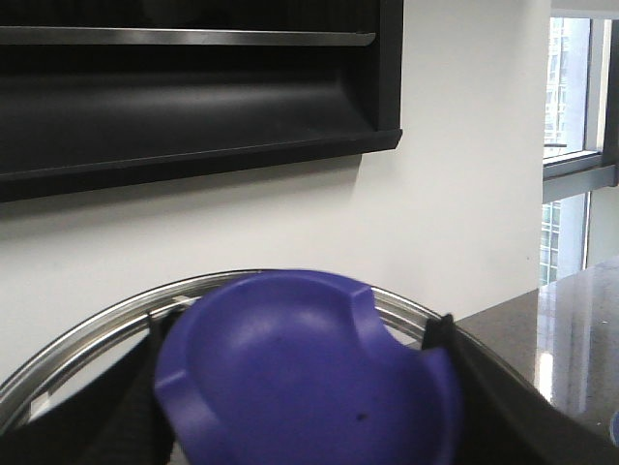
Please report the distance between the lens and point x=238, y=133.
Options: 92.7 cm | 47.7 cm | 24.5 cm | 12.6 cm
Answer: 47.7 cm
Please report the distance between the lens and point x=360, y=49.
Options: 111.2 cm | 233.1 cm | 488.4 cm | 53.1 cm
Answer: 53.1 cm
Please report the distance between the lens and point x=183, y=330.
Options: 9.4 cm | 6.3 cm
Answer: 9.4 cm
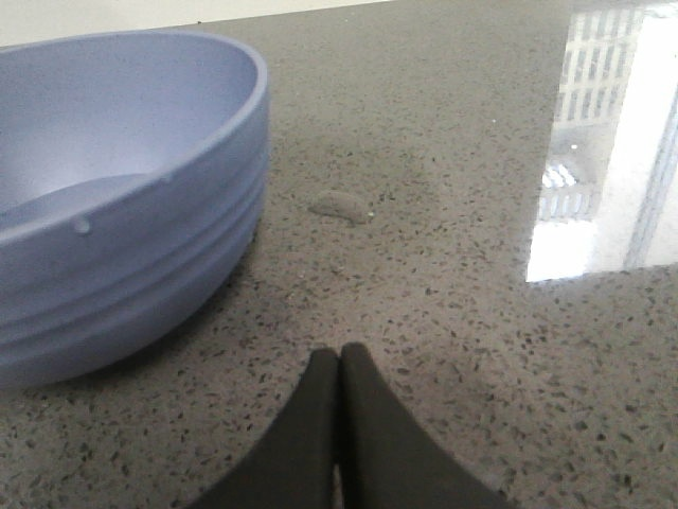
Please report the distance between the lens and point x=310, y=124.
Options: 30.2 cm | 20.0 cm | 13.3 cm | 8.8 cm
Answer: 30.2 cm
Please report the distance between the lens and point x=298, y=213.
Options: 15.9 cm | 7.6 cm | 11.0 cm | 22.9 cm
Answer: 22.9 cm
Please report the distance between the lens and point x=285, y=130.
Options: 14.9 cm | 7.4 cm | 59.8 cm | 29.8 cm
Answer: 29.8 cm
